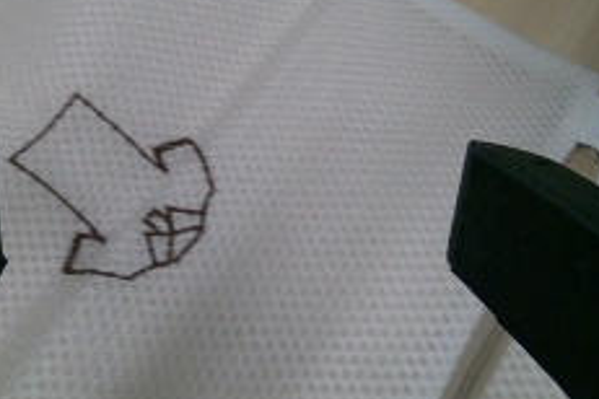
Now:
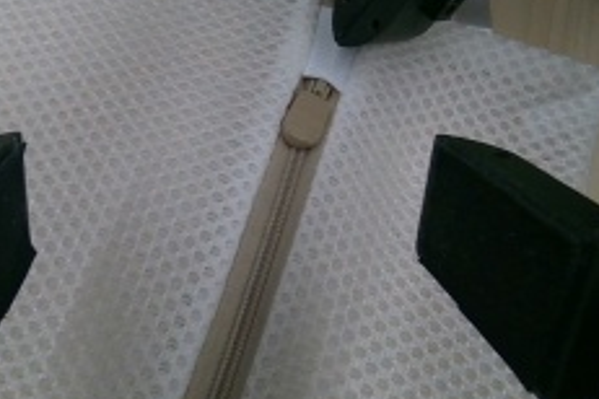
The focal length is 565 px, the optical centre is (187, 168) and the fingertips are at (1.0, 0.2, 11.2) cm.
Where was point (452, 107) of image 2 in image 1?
out of view
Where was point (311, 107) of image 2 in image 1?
[583, 164]
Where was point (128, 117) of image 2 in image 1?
[438, 159]
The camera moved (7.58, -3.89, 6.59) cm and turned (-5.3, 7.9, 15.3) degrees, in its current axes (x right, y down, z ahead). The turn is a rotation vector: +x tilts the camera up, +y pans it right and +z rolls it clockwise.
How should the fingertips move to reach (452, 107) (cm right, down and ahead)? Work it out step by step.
Same point in image 1: out of view, so can't triangulate
Estimated depth: about 16.4 cm
Right of the camera = (x - centre x) * depth / focal length = (452 - 187) * 16.4 / 565 = 7.7 cm
Down from the camera = (y - centre y) * depth / focal length = (107 - 168) * 16.4 / 565 = -1.8 cm
Offset = (right, down, depth) - fingertips = (7.7, -1.8, 16.4) - (1.0, 0.2, 11.2) = (6.7, -2.0, 5.2) cm
Between the fingers? no
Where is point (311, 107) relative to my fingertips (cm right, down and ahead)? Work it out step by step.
Same point in image 1: (583, 164)
Lens distortion: small
With the camera's turn undone = (583, 164) rotated by (5.3, -7.9, -15.3) degrees = (461, 27)
Shift in x = 461 - 311 = 150 px
Pixels from centre = 461 - 187 = 274 px
Depth = (focal length * move right - pixels from centre * move ahead) / shift = (565 * 7.58 - 274 * 6.59) / 150 = (4282.7 - 1805.66) / 150 = 2477.04 / 150 = 16.5 cm
Right of the camera = (x - centre x) * depth / focal length = (311 - 187) * 16.5 / 565 = 3.6 cm
Down from the camera = (y - centre y) * depth / focal length = (107 - 168) * 16.5 / 565 = -1.8 cm
Offset = (right, down, depth) - fingertips = (3.6, -1.8, 16.5) - (1.0, 0.2, 11.2) = (2.6, -2.0, 5.3) cm
Between the fingers? no
